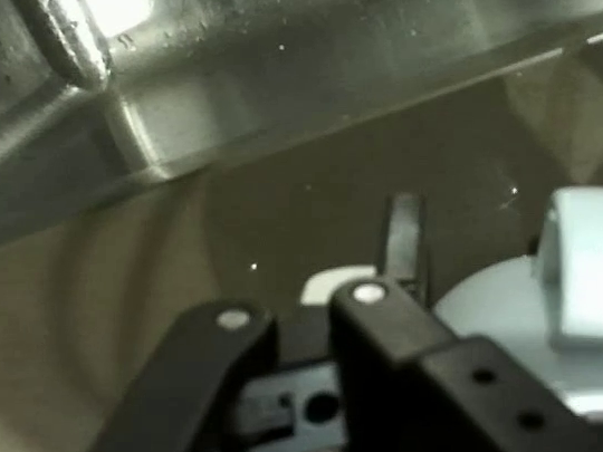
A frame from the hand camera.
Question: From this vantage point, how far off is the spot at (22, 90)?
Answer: 36.1 centimeters

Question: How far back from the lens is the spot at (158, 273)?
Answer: 22.8 centimeters

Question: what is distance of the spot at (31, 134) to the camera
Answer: 33.8 centimeters

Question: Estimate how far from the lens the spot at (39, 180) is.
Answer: 30.6 centimeters

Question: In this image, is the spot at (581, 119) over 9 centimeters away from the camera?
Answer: Yes

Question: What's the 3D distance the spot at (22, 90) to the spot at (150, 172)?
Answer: 15.7 centimeters

